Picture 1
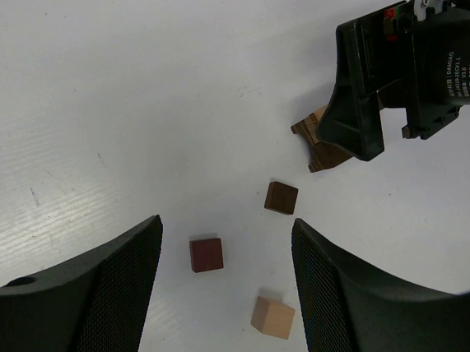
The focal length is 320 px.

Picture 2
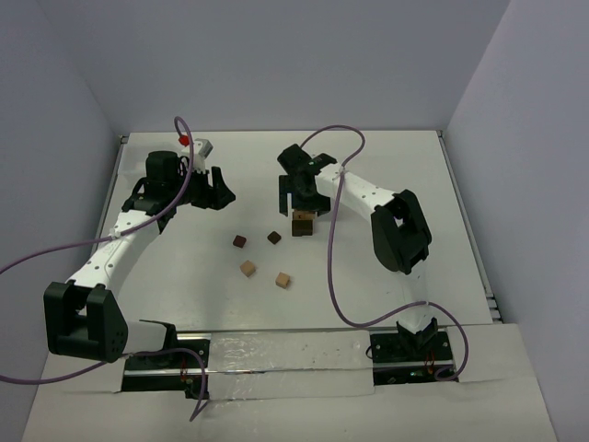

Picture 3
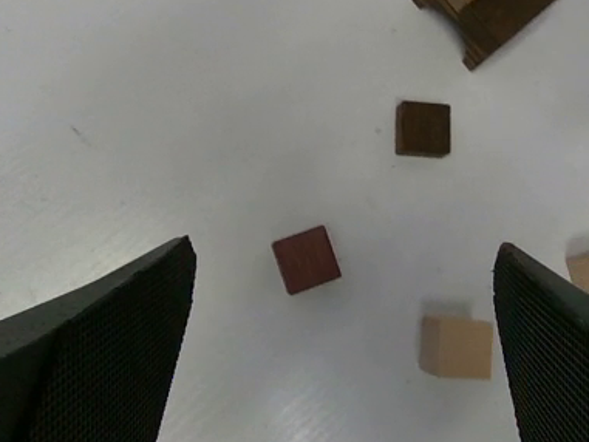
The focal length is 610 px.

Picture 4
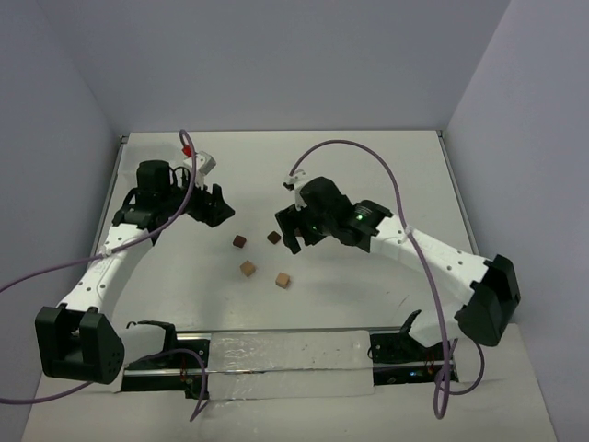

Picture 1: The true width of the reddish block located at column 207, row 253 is 1.2 in.
